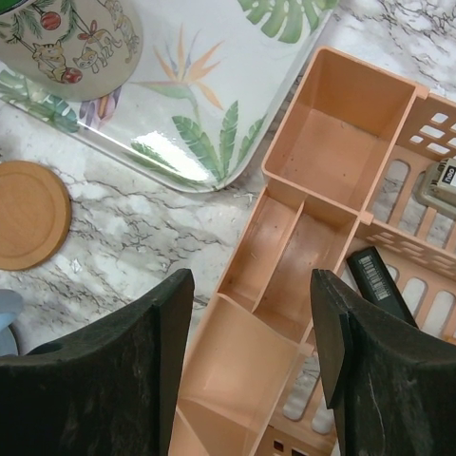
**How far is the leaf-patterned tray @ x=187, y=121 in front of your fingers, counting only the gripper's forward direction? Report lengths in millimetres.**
181

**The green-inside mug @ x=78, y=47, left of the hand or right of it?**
left

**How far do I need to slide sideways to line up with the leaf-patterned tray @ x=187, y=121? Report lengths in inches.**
2.2 to the left

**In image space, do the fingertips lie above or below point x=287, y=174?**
below

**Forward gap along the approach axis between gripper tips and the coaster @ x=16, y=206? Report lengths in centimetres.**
12.9

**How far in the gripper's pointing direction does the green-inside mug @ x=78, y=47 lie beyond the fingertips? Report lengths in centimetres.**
17.2

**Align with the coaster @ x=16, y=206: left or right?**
left

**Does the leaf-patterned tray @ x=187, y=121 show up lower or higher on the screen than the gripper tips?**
higher

